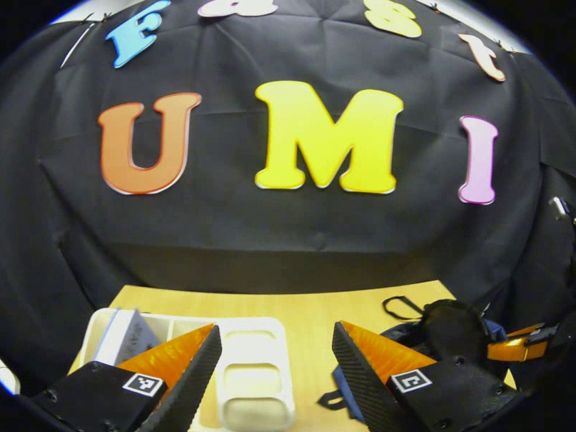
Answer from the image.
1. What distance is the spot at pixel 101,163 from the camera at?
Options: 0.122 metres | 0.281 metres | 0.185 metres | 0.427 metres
0.427 metres
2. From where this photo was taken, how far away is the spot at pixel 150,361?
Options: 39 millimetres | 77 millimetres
77 millimetres
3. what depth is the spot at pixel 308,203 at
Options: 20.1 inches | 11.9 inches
20.1 inches
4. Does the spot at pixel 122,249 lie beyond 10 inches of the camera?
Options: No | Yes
Yes
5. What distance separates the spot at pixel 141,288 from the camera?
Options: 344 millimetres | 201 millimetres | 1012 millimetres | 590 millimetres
590 millimetres
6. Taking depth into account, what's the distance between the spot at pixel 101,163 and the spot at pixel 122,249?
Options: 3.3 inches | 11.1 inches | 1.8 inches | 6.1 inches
11.1 inches
